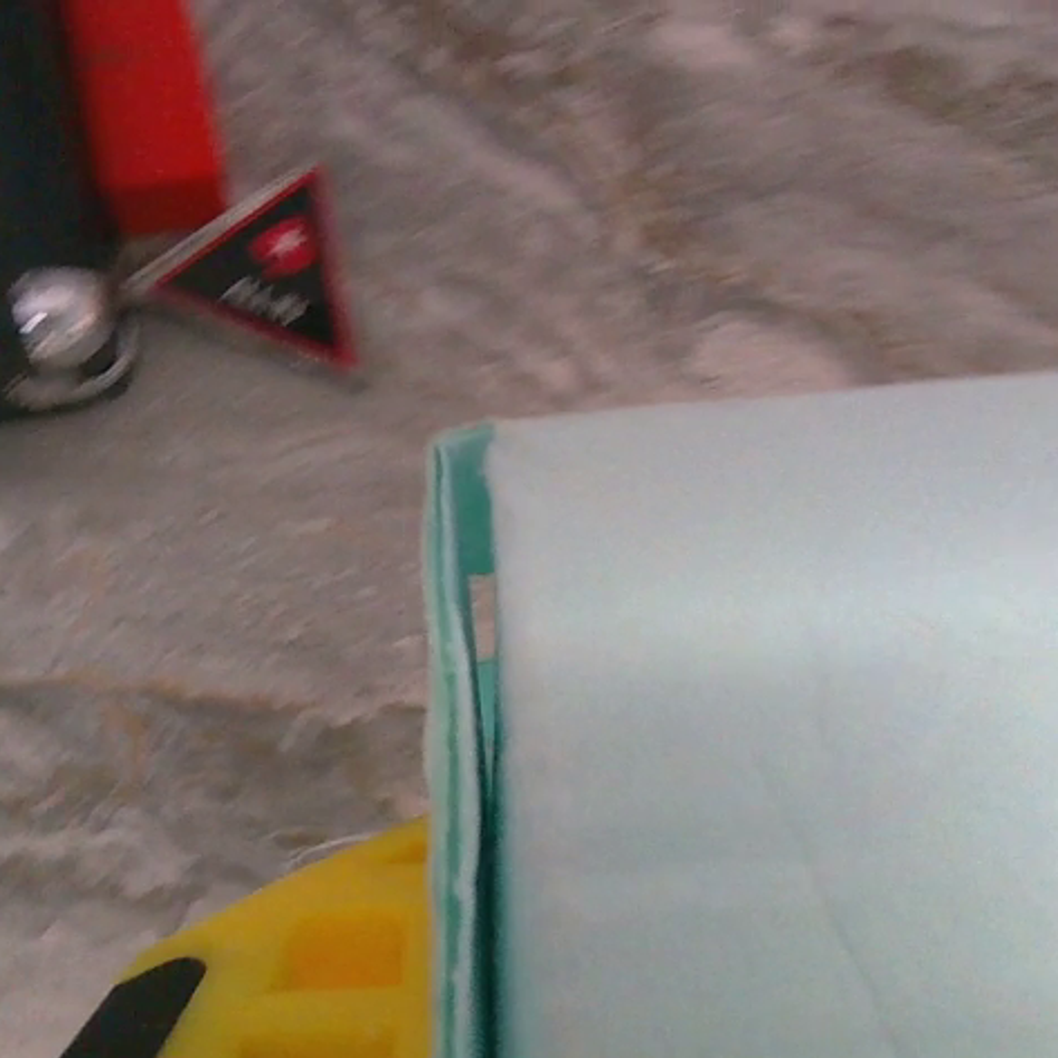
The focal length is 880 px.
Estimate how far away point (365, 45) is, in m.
0.261
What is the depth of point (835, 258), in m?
0.286
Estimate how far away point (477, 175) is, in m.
0.265
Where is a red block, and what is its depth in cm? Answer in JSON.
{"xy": [135, 57], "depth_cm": 21.8}
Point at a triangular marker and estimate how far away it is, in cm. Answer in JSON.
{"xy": [256, 269], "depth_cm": 24.1}
